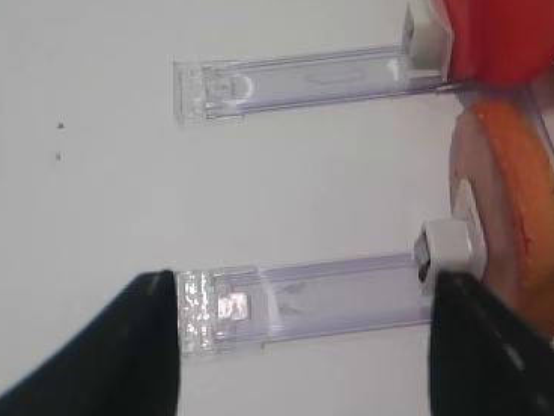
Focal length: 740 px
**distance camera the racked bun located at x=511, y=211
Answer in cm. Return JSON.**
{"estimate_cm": 24.6}

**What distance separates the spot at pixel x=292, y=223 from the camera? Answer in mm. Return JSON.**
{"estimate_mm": 357}

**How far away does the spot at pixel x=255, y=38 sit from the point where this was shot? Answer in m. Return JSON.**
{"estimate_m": 0.419}

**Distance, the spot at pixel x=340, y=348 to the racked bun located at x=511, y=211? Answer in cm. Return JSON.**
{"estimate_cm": 11.0}

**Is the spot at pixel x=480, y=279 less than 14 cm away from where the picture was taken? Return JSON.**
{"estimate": false}

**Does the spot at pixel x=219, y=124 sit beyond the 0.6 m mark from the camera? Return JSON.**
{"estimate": false}

